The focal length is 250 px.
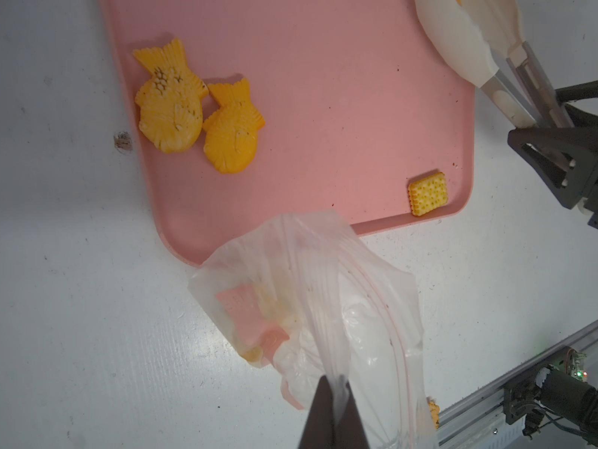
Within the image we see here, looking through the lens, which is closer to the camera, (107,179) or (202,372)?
(107,179)

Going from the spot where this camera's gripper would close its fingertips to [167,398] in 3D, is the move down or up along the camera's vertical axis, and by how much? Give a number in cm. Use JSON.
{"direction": "down", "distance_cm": 7.2}

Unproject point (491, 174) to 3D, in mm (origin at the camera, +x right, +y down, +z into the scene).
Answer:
(246, -60, 304)

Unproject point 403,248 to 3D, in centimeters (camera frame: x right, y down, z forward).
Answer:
(11.6, 2.6, 26.7)

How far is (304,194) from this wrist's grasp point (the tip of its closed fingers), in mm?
151

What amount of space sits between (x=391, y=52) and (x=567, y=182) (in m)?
0.186

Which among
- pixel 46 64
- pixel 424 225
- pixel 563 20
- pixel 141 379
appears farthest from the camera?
pixel 563 20

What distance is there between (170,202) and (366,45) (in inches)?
8.11

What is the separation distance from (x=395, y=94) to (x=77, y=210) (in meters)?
0.267

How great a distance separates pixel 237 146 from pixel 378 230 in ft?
0.475

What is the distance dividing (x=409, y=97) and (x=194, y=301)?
0.262 m

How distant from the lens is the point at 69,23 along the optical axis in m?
0.165

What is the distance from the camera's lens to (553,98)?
0.214 m

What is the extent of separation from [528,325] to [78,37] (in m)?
0.598

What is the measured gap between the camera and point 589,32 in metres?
0.350

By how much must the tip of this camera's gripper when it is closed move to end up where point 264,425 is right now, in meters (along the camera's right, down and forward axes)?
(-0.040, 0.121, 0.138)

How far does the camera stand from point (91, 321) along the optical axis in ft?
0.587

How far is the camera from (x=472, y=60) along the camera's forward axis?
0.716ft

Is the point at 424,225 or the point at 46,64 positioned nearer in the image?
the point at 46,64

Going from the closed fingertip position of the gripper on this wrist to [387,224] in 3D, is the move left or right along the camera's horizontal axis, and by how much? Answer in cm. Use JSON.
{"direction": "right", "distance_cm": 8.2}

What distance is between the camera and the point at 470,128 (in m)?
0.272

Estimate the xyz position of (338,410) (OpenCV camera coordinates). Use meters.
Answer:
(0.012, 0.052, 0.071)

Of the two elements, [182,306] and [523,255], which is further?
[523,255]

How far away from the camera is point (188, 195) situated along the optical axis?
0.625 feet

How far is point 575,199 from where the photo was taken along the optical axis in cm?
19.3

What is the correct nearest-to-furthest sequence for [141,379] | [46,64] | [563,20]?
[46,64], [141,379], [563,20]

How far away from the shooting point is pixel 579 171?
0.183m
